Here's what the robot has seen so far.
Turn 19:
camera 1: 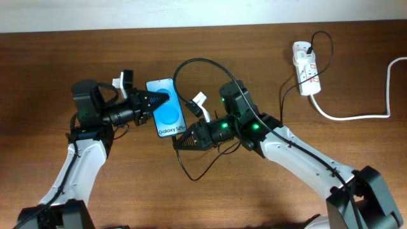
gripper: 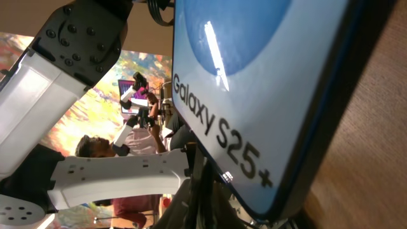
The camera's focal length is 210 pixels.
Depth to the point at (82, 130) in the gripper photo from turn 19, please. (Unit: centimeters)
I'd say 282.1 centimeters.
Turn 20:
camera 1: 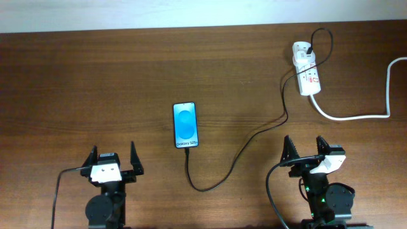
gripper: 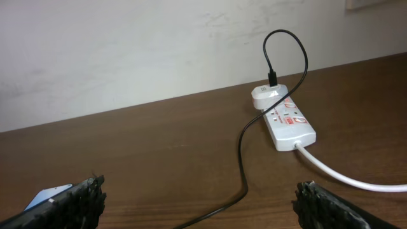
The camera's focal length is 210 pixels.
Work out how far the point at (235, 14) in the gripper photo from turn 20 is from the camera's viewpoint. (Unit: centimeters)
It's roughly 52.2 centimeters from the lens.
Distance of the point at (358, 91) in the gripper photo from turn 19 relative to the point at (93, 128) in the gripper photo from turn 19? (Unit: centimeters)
Best guess: 309.3 centimeters.
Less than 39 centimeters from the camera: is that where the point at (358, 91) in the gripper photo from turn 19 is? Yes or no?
Yes
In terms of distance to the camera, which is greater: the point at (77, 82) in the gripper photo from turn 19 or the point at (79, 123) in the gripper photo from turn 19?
Farther: the point at (79, 123) in the gripper photo from turn 19
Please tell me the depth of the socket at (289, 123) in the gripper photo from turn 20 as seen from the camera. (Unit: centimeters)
Looks like 35.9 centimeters.
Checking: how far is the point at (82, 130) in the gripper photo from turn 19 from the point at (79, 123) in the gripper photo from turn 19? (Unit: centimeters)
~11.1 centimeters
